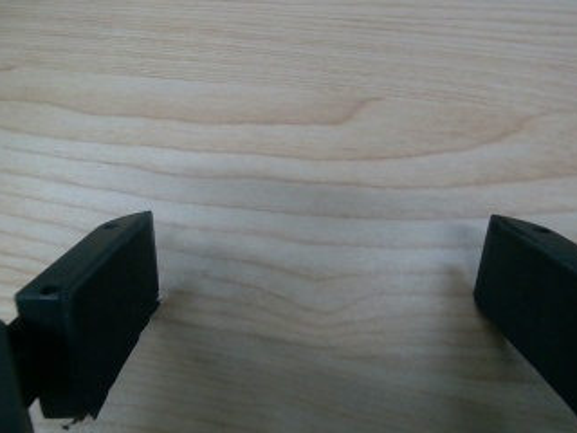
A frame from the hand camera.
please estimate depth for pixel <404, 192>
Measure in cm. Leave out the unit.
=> 11.7
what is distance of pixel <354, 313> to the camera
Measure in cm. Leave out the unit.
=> 10.1
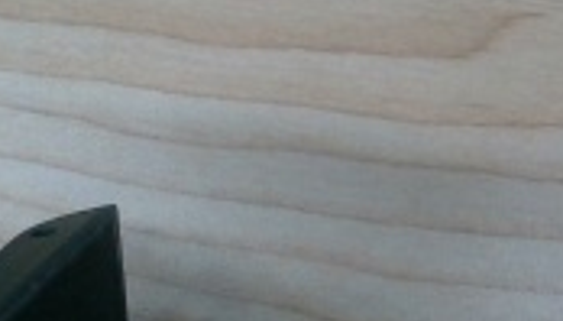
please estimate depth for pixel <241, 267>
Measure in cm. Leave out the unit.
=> 10.8
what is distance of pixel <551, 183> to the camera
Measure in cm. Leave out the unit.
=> 11.1
